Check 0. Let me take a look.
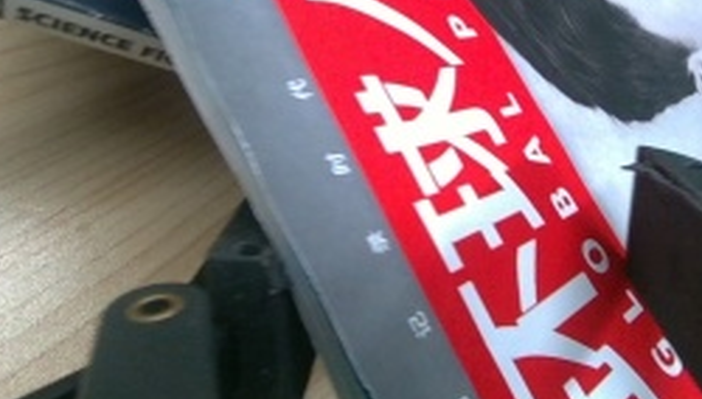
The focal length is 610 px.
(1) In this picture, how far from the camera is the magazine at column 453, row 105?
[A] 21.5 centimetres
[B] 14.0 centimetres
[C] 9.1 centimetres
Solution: C
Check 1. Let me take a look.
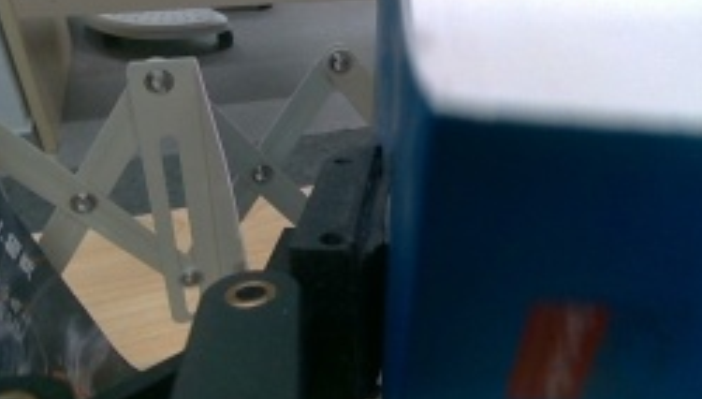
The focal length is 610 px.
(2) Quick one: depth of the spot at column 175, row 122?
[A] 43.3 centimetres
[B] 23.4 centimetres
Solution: B
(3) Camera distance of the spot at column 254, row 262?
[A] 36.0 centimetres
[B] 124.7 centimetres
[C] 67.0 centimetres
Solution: A
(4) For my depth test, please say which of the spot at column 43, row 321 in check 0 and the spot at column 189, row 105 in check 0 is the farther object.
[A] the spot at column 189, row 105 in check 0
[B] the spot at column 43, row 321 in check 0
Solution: A
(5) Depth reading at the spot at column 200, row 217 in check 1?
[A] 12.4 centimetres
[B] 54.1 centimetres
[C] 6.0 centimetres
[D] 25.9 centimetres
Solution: D
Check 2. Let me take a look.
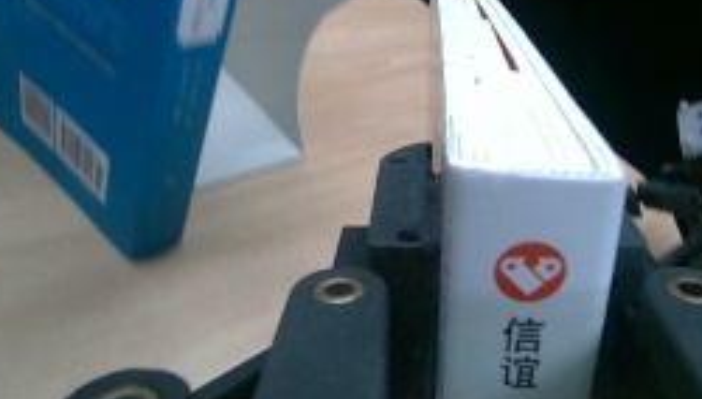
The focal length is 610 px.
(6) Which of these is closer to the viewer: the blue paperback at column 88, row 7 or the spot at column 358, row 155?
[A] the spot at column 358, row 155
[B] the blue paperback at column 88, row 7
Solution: B
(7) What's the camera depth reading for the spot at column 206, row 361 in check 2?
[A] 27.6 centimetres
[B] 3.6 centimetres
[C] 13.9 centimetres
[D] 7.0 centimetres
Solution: A
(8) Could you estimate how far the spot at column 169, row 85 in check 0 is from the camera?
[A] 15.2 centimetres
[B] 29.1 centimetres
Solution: A
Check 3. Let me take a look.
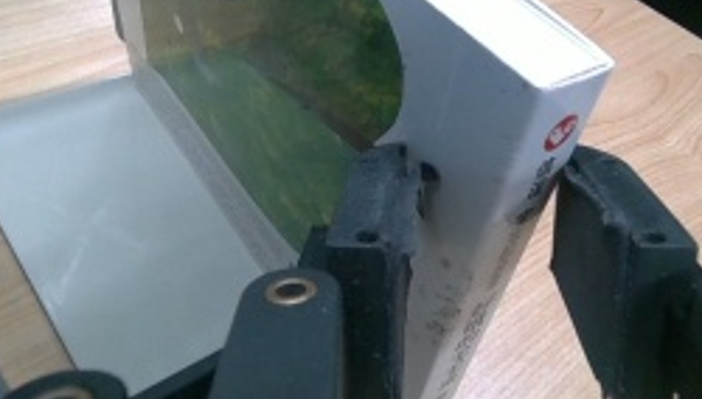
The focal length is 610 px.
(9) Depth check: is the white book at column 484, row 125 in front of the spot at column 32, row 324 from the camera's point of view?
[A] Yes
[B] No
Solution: A
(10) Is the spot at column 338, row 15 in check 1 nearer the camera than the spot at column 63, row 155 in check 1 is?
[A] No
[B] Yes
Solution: A
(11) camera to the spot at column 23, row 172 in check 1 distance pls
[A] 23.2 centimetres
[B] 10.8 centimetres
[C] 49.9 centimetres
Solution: A
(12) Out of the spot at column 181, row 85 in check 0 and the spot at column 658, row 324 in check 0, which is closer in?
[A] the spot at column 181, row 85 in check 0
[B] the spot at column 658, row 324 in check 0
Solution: B
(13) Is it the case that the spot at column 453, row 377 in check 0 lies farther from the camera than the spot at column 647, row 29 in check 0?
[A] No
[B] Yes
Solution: A
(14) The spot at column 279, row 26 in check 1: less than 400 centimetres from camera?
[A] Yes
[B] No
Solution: A
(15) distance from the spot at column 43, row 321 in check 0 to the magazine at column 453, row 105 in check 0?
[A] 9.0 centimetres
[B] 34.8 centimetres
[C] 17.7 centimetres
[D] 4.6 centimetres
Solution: A
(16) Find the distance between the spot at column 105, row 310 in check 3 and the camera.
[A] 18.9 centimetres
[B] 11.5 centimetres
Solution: A
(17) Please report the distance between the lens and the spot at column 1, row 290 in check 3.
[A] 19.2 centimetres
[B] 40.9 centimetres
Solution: A
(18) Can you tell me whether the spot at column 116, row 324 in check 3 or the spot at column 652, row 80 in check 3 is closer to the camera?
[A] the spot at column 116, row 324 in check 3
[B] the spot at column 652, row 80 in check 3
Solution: A
